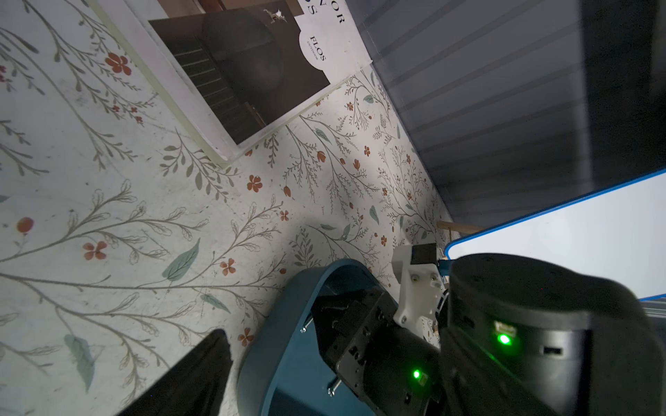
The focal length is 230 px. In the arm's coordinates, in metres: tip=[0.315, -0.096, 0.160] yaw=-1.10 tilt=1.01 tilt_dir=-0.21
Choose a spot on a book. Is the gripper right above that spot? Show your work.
Book: pixel (239, 62)
Going straight down, the gripper lands at: (208, 305)
Error right in the picture ≈ -0.014 m, ignoring height (the point only appears right of the landing spot because of the viewpoint)
Error up in the picture ≈ 0.184 m
Picture right, in the arm's axes = (cos(yaw), sin(yaw)) = (cos(-1.10), sin(-1.10)) = (0.454, -0.891)
Picture up, in the arm's axes = (-sin(yaw), cos(yaw)) = (0.891, 0.454)
Move = error right * picture right + error up * picture up = -0.014 * (0.454, -0.891) + 0.184 * (0.891, 0.454) = (0.158, 0.096) m
Target = tip + move = (0.315, -0.096) + (0.158, 0.096) = (0.473, 0.000) m
Distance to move = sqrt(0.158^2 + 0.096^2) = 0.185 m
Lined up (within 0.02 m)? 0.185 >= 0.02, so no
